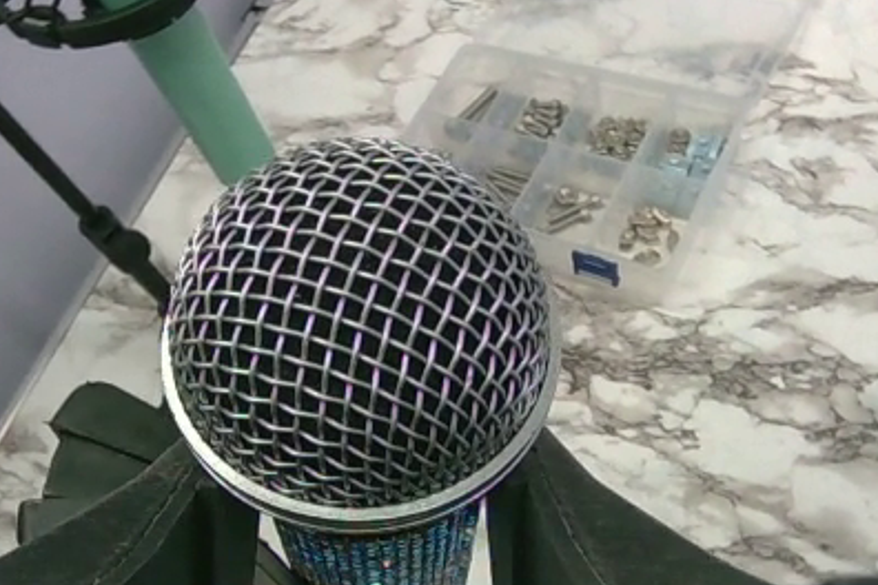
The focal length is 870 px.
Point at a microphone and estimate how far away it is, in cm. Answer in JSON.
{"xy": [364, 324], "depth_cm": 9.2}
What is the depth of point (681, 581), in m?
0.075
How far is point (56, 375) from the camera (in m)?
0.600
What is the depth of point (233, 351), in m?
0.095
